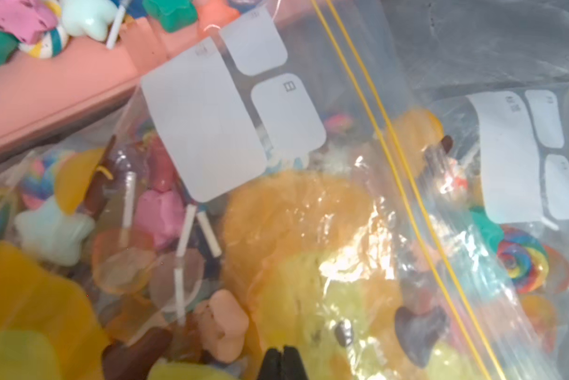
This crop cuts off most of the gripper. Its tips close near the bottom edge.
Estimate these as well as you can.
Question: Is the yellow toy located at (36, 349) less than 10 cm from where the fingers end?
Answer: yes

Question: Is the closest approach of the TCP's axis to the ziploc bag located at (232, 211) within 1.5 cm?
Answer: no

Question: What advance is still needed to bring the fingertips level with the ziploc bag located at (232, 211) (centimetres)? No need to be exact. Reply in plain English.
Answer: Approximately 3 cm.

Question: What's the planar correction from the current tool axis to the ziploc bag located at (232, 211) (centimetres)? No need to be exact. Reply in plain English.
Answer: The gripper should go 2 cm to the left and 3 cm up.

